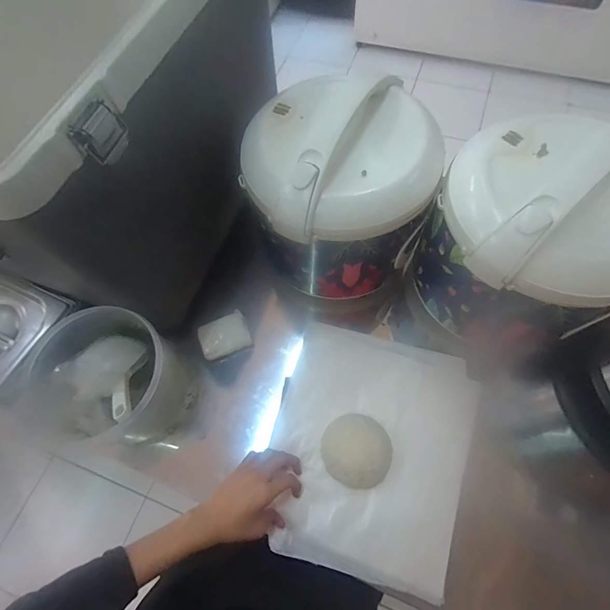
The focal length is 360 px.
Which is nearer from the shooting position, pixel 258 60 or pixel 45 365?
pixel 45 365

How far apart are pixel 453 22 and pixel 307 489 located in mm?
2367

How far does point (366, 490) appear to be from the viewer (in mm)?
468

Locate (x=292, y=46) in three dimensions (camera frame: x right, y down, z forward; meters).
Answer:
(-0.074, -1.499, 2.064)

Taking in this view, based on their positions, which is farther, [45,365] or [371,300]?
[371,300]

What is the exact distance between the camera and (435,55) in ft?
6.840

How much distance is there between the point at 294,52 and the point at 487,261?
2.254 meters

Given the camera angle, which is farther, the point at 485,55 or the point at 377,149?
the point at 485,55

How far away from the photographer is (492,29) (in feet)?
5.986

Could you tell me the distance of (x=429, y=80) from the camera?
198.8 cm

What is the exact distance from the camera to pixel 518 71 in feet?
6.452

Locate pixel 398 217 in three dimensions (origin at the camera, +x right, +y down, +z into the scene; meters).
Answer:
(0.106, -0.101, 0.406)

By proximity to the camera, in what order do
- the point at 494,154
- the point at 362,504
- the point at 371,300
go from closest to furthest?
the point at 494,154
the point at 362,504
the point at 371,300

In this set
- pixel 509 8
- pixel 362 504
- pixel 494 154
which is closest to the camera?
pixel 494 154

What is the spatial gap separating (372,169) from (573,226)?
21.4 centimetres

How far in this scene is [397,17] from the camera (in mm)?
1937

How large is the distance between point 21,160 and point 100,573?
15.39 inches

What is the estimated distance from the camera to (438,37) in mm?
1949

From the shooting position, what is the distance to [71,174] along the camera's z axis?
297 mm

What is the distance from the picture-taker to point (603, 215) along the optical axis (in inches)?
14.16

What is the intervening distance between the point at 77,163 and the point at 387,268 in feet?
1.244

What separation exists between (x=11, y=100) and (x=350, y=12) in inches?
91.50

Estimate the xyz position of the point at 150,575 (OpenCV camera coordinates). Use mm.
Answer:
(-159, 279, 367)
